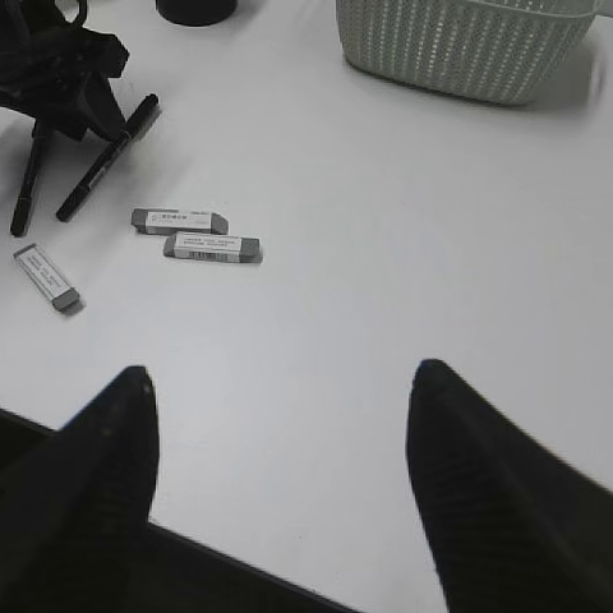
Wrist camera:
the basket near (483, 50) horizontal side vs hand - right
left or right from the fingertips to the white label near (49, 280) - left
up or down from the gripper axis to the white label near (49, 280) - down
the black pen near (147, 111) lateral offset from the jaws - 4 inches left
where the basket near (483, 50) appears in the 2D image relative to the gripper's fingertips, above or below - above
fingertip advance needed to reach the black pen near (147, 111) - 16 inches
